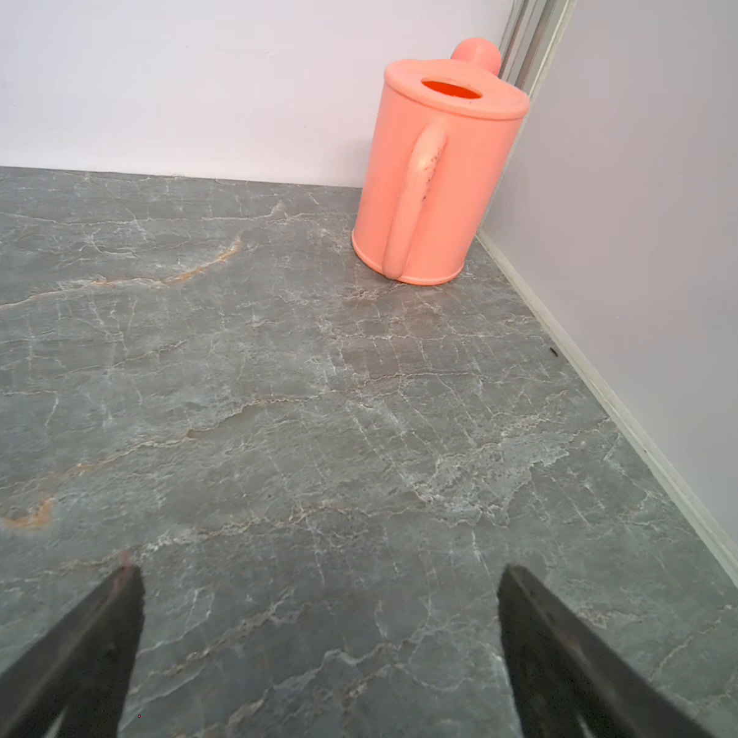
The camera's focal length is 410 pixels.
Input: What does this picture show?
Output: A robot or hand-held gripper's view of a pink watering can-like container on a grey marbled surface beside pale walls.
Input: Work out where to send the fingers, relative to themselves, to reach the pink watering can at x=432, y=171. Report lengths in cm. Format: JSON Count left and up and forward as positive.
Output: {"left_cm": -7, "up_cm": 7, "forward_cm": 21}
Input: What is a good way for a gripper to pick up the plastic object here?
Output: Grip it by its handle
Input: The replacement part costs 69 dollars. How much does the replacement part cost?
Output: The replacement part costs 69 dollars.
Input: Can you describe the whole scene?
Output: A pink plastic container with a handle, resembling a watering can, stands on a grey, veined stone-look surface. Pale walls or panels rise behind it and along the right side. Two dark, blurry gripper fingers show at the bottom edge.
